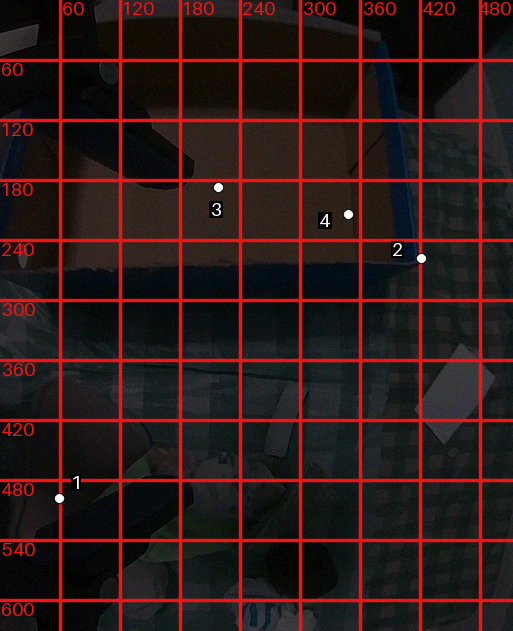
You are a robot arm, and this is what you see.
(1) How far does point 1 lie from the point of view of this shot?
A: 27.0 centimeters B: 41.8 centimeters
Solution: A
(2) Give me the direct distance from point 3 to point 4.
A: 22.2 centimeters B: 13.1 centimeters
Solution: B
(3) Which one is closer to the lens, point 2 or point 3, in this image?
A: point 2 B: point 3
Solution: B
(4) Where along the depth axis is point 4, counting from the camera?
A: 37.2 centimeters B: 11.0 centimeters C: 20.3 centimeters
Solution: A
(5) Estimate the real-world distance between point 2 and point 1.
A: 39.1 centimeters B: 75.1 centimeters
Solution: B
